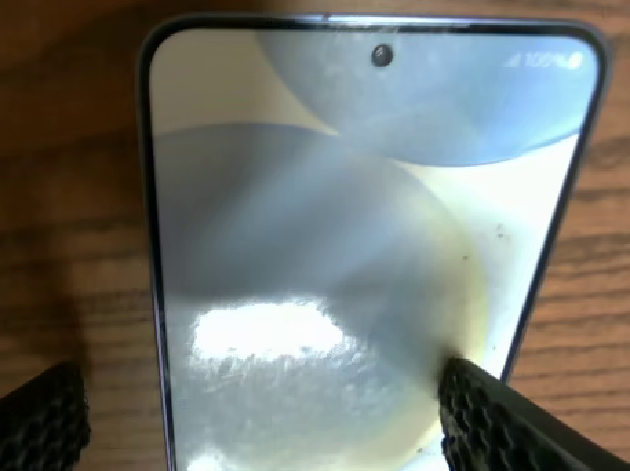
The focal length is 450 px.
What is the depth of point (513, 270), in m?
0.095
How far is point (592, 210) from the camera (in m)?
0.091
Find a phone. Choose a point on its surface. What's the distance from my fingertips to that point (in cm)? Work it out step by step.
Where the fingertips would meet: pixel (246, 386), depth: about 9.5 cm
Phone: pixel (364, 139), depth: about 8.2 cm
Ahead = object depth - fingertip depth = 8.2 - 9.5 = -1.3 cm
Right of the fingertips: about 2.2 cm
Down from the fingertips: about -5.0 cm
Distance = sqrt(ahead^2 + right^2 + down^2) = sqrt((-1.3)^2 + 2.2^2 + (-5.0)^2) = 5.6 cm
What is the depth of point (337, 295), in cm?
9.5
